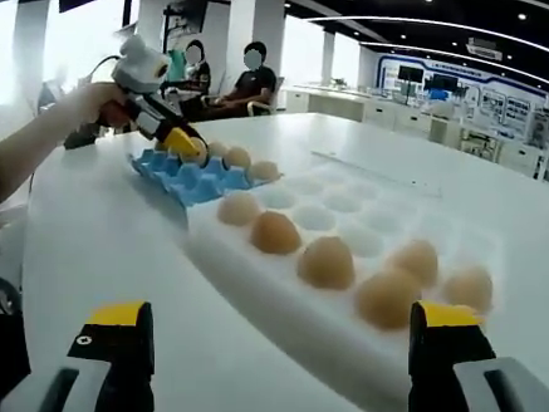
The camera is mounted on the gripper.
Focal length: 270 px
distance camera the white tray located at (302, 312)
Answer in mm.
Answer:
Approximately 164mm.
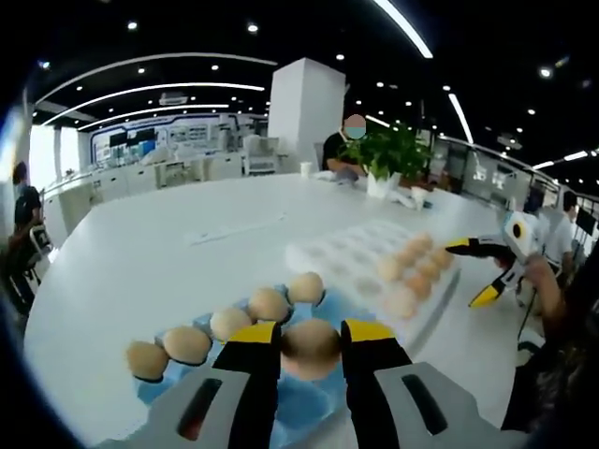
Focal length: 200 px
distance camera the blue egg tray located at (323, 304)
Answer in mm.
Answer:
Approximately 215mm.
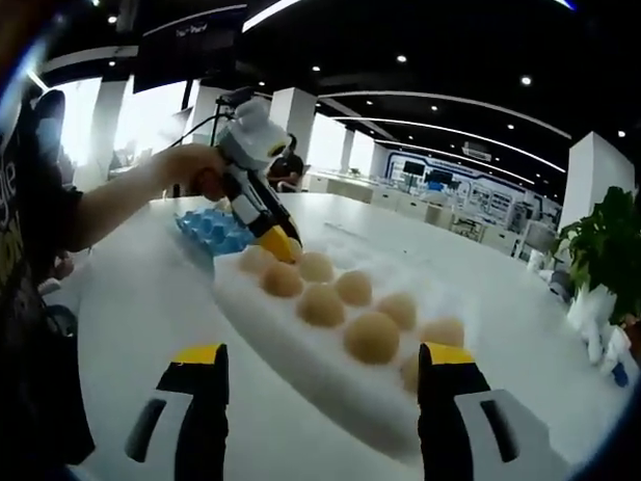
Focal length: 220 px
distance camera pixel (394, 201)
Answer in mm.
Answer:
Approximately 2735mm.
